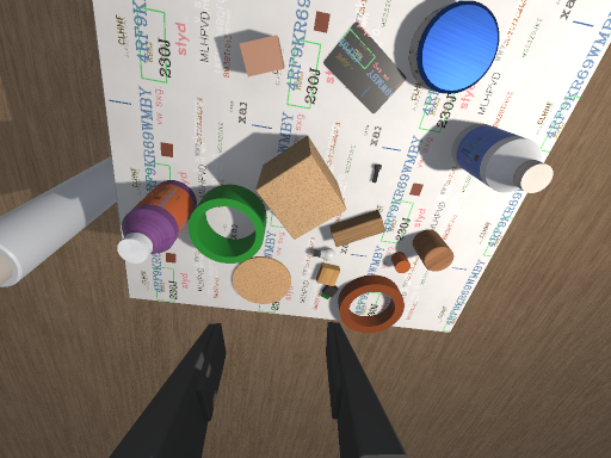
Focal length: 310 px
The fingertips would draw level with the roll of tape at x=218, y=242 after a forward move of 29 cm.
In the gripper's forward direction, the gap from the tips to the card measures 32 cm.
For the fingers to line up with the roll of tape at x=218, y=242, the hand should shift 10 cm to the left.
Laterally, the bulb lies away from the gripper tips by 5 cm to the right.
The horizontal and vertical correction to target the card is 9 cm to the right and 8 cm up.
Only counting the approach direction, the bottle at x=156, y=221 is forward of the fingertip plane by 22 cm.
The block at x=357, y=228 sits 33 cm from the gripper's fingertips.
